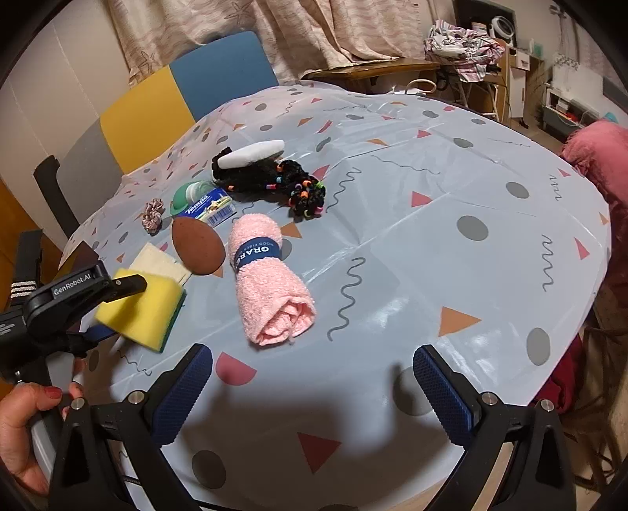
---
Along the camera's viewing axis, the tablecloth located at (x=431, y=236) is 18.6 cm out.
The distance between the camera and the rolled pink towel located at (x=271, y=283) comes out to 14.9 cm.
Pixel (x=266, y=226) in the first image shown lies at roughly 19.6 cm from the camera.
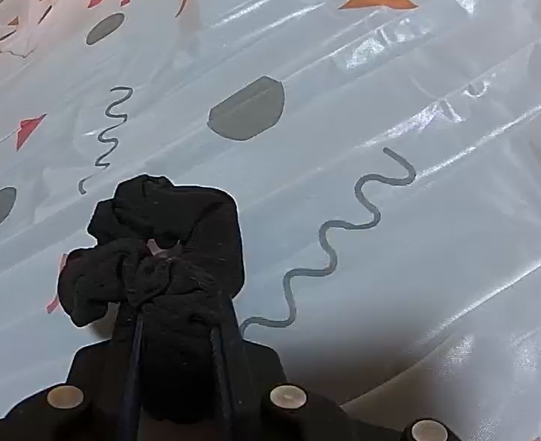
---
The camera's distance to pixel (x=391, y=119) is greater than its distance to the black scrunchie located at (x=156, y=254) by 2.7 cm.
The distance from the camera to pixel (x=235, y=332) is 9.6 cm.
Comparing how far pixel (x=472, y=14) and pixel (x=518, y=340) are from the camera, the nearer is pixel (x=518, y=340).
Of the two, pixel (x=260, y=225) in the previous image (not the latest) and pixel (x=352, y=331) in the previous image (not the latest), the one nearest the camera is pixel (x=352, y=331) in the previous image (not the latest).
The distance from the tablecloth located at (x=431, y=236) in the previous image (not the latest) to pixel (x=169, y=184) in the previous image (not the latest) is 62.9 cm.
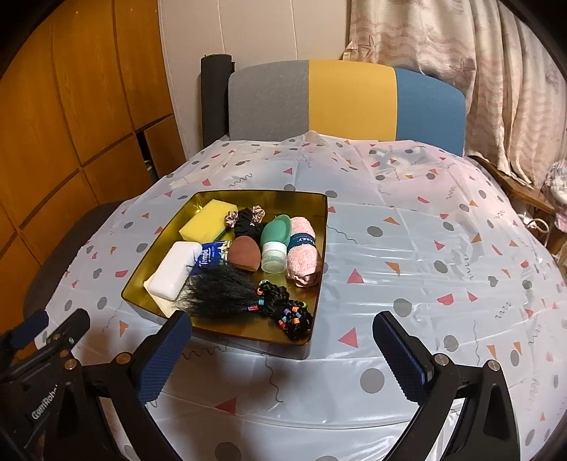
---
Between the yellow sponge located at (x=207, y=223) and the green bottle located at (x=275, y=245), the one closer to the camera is the green bottle.
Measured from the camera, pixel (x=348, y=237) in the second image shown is 12.6 cm away.
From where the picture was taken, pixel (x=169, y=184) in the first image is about 53.2 cm away.
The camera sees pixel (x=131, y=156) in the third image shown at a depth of 86.3 cm.
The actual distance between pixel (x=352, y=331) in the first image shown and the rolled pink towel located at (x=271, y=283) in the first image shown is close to 6.2 cm.
